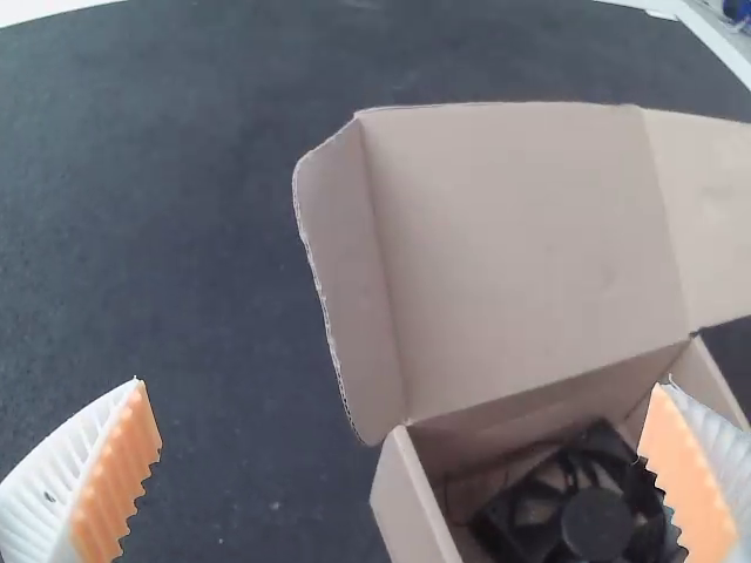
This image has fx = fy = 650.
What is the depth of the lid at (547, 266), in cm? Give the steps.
True size: about 12.8 cm
Opposite edges: (505, 103), (575, 373)
Size in pixels = sqrt((575 - 505)^2 + (373 - 103)^2) = 279 px
Distance from the camera = focal length * true size / size in pixels = 650 * 12.8 / 279 = 29.8 cm
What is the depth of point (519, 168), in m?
0.286
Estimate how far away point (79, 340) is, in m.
0.352
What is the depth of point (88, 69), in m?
0.538
